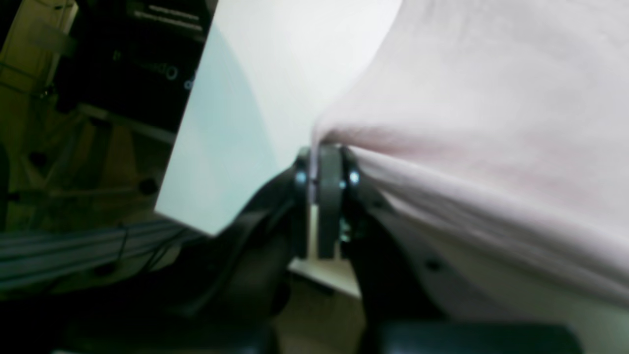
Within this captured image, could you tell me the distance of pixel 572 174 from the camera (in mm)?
181

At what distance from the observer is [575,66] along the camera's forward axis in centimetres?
18.9

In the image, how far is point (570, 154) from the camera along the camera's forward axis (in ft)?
0.60

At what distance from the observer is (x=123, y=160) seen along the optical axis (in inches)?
49.39

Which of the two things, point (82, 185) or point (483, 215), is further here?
point (82, 185)

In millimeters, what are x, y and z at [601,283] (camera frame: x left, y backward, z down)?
(-184, -171, 68)

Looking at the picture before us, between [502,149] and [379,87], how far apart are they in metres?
0.10

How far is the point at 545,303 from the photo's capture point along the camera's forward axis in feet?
0.59

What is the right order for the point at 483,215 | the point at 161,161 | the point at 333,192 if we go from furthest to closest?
1. the point at 161,161
2. the point at 483,215
3. the point at 333,192

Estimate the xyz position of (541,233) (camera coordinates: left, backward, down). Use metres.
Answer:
(-0.143, -0.170, 0.035)

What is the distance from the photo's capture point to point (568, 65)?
0.19 meters

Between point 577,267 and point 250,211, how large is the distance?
21.3 centimetres

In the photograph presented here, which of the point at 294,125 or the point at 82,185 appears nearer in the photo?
the point at 294,125

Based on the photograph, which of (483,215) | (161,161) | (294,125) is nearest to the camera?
(483,215)

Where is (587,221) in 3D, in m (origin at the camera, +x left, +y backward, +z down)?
(-0.175, -0.172, 0.028)

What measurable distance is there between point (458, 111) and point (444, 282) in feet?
0.58

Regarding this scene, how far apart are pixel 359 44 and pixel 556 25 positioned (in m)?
0.15

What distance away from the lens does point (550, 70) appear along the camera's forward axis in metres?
0.19

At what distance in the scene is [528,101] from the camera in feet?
0.63

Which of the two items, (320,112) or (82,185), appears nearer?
(320,112)

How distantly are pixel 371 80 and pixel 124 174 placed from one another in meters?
1.40

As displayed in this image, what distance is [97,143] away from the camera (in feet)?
4.27

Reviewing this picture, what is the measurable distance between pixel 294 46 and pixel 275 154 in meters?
0.10
